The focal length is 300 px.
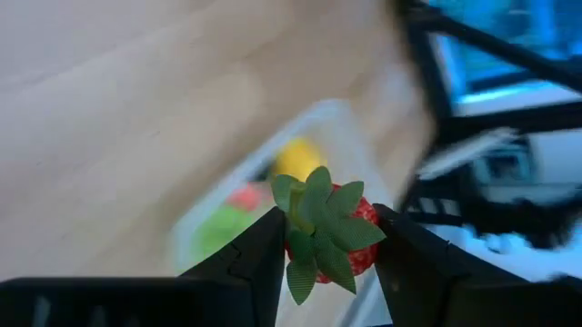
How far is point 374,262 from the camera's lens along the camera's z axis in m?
0.087

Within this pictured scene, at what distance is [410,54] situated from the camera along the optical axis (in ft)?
1.553

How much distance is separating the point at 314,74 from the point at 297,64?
25 millimetres

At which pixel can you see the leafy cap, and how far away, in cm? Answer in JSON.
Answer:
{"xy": [323, 226], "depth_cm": 8.9}

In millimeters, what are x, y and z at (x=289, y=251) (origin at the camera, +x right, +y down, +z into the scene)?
(-1, 26, 89)

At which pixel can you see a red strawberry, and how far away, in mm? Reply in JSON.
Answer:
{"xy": [362, 211], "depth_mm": 93}

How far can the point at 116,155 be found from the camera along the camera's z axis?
7.27 inches

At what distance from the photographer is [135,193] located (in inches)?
7.53

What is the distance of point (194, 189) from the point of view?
0.717 ft

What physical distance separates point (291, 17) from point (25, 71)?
0.220m

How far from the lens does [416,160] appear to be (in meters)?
0.474

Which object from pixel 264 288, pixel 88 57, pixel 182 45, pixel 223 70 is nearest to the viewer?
pixel 264 288

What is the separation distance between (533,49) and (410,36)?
0.555 feet

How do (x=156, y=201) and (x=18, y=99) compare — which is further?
(x=156, y=201)

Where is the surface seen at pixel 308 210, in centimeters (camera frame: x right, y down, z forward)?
(0.5, 1.4, 9.3)

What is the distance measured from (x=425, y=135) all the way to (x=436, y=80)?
0.100 m

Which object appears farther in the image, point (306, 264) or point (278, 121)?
point (278, 121)

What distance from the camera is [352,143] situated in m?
0.356

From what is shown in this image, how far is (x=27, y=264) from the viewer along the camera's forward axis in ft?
0.507
